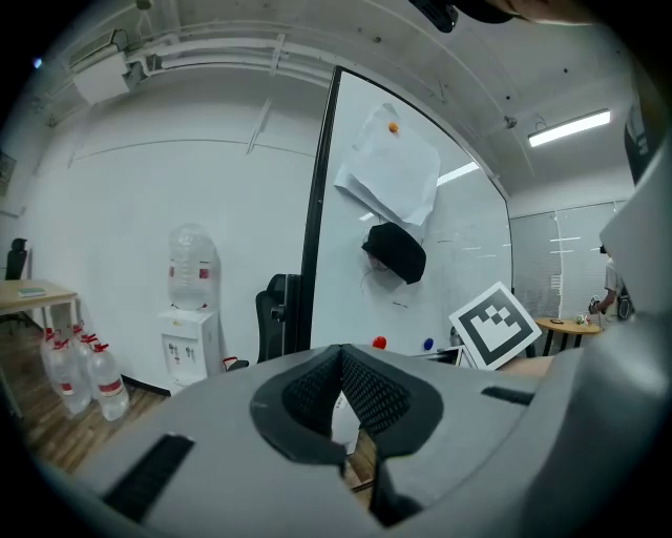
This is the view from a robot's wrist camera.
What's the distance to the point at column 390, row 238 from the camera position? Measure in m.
Maybe 0.226 m.
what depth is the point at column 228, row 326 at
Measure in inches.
37.0 in, roughly.
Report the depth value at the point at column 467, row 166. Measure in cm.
45.9 cm or so.
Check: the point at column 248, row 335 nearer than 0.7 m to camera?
No.
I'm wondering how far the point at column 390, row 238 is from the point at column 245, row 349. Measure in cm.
~122.0 cm
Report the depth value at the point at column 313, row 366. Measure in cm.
Depth: 7.7 cm.
